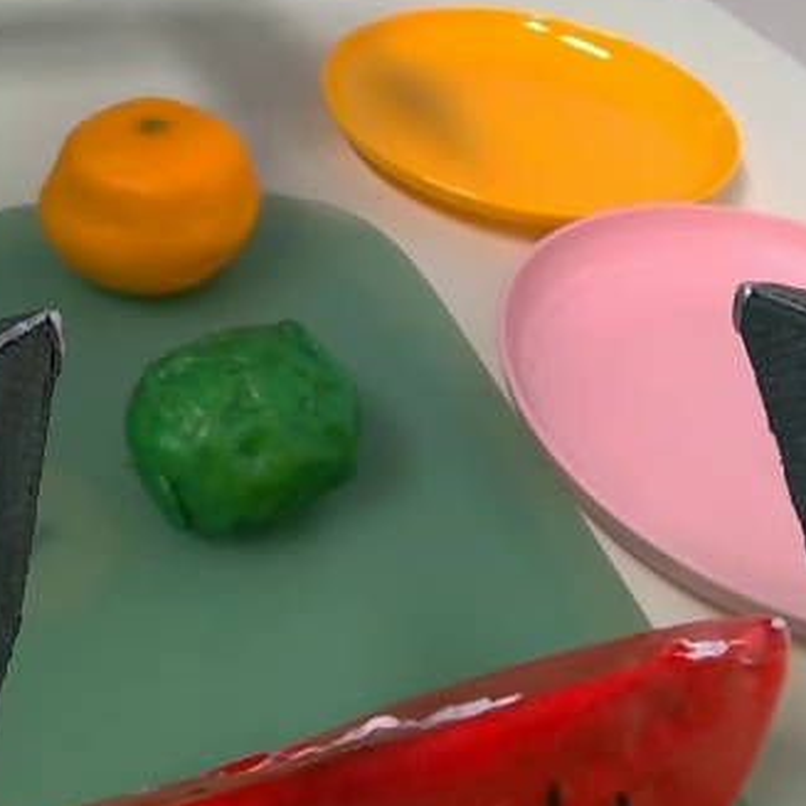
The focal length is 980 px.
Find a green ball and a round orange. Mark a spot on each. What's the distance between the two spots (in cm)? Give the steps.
Green ball: pixel (245, 420), depth: about 24.5 cm
Round orange: pixel (151, 198), depth: about 30.5 cm
Gap across the image: about 6.9 cm
Depth gap = 30.5 - 24.5 = 6.0 cm
Total distance = sqrt(gap across the image^2 + depth gap^2) = sqrt(6.9^2 + 6.0^2) = 9.1 cm
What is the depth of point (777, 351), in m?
0.10
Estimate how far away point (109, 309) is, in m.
0.33
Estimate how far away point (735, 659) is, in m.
0.16
